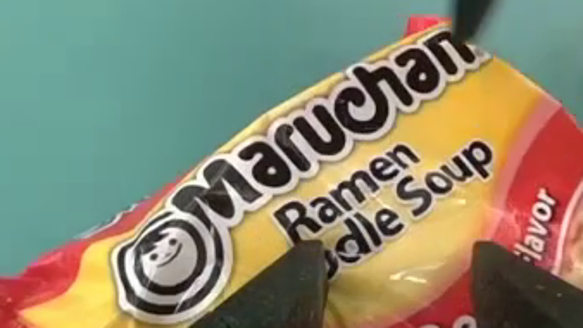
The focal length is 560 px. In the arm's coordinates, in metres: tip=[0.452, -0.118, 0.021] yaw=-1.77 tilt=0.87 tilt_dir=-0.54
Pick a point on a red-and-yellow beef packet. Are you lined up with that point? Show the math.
Red-and-yellow beef packet: at (342, 240)
Where the gripper would land if lowered straight down: (397, 266)
Error right in the picture ≈ -0.012 m
Error up in the picture ≈ 0.004 m
Picture right, in the arm's axes = (cos(yaw), sin(yaw)) = (cos(-1.77), sin(-1.77)) = (-0.198, -0.980)
Picture up, in the arm's axes = (-sin(yaw), cos(yaw)) = (0.980, -0.198)
Move = error right × picture right + error up × picture up = -0.012 × (-0.198, -0.980) + 0.004 × (0.980, -0.198) = (0.006, 0.011) m
New position = tip + move = (0.452, -0.118) + (0.006, 0.011) = (0.458, -0.107) m
Distance to move = √(0.006² + 0.011²) = 0.013 m
Lined up (within 0.02 m)? 0.013 < 0.02, so yes
